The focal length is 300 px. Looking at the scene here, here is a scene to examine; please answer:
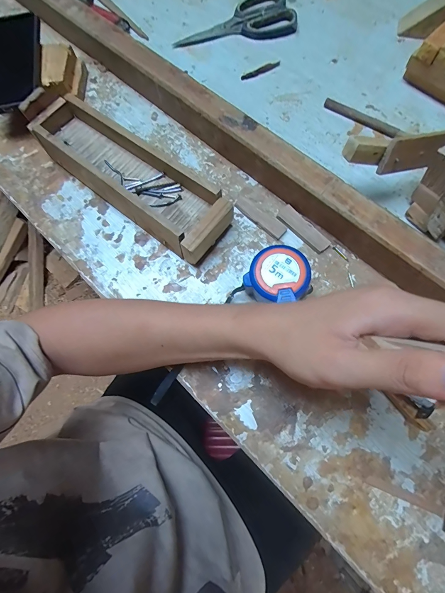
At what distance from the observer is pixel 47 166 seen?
405 mm

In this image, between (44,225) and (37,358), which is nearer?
(37,358)

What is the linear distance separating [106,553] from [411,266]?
417 mm

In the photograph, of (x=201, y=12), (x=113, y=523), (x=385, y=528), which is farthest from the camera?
(x=201, y=12)

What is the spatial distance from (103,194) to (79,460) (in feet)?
1.064

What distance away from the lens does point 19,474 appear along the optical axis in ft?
0.821

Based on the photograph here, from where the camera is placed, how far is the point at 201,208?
342 millimetres

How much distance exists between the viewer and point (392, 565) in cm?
25.1

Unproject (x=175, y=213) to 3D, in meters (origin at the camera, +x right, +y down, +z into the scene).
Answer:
(-0.053, -0.095, 0.342)

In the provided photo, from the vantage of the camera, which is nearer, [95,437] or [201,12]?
[95,437]

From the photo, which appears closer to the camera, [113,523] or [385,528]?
[385,528]

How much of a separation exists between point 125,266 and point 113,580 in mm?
312

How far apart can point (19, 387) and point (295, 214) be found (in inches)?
12.85

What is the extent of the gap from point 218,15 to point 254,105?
220 millimetres

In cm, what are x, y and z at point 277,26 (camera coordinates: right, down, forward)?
(8.7, -42.9, 47.5)

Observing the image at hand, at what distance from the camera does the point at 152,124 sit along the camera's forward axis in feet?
1.380

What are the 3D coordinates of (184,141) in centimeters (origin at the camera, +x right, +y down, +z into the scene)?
(-5.1, -20.9, 40.3)

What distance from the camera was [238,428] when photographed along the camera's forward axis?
289mm

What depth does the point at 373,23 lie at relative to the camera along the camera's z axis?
0.478m

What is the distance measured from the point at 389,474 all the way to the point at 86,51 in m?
0.666

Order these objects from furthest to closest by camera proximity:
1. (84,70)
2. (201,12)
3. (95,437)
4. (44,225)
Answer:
(201,12) → (84,70) → (95,437) → (44,225)

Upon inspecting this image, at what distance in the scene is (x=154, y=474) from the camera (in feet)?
1.275

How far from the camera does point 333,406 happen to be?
0.953 feet
